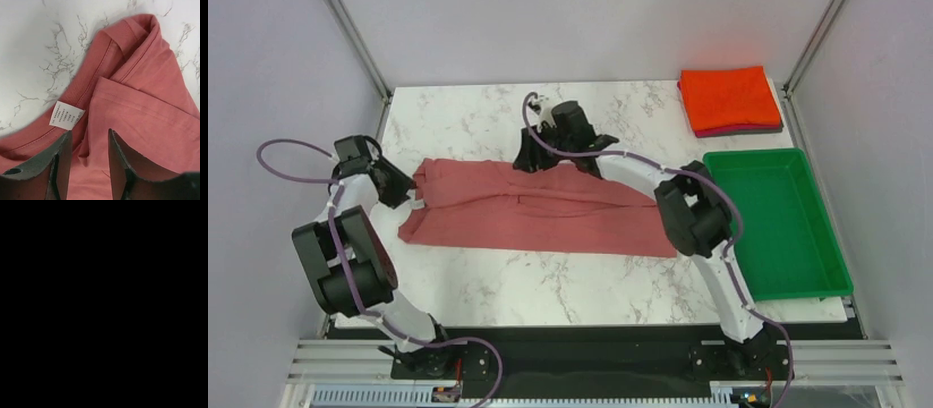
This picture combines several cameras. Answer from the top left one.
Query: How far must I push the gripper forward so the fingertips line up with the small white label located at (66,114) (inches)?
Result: Roughly 1.7 in.
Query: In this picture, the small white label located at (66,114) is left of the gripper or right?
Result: Left.
